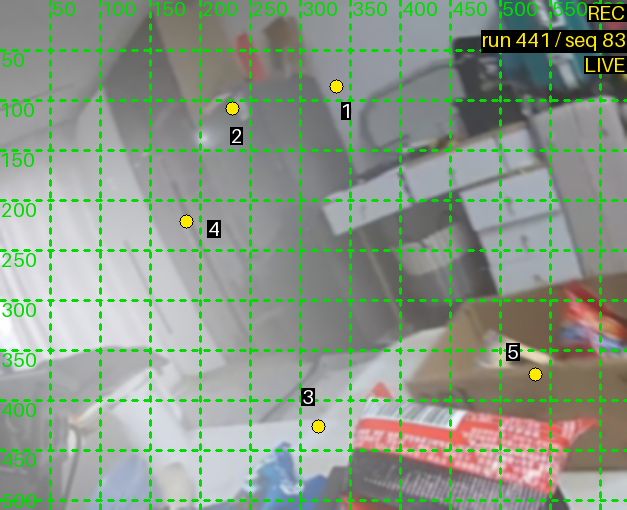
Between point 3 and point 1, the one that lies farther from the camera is point 1.
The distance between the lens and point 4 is 3.11 meters.
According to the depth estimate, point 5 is 0.29 meters from the camera.
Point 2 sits 2.45 meters from the camera.
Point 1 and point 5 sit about 2.61 meters from each other.
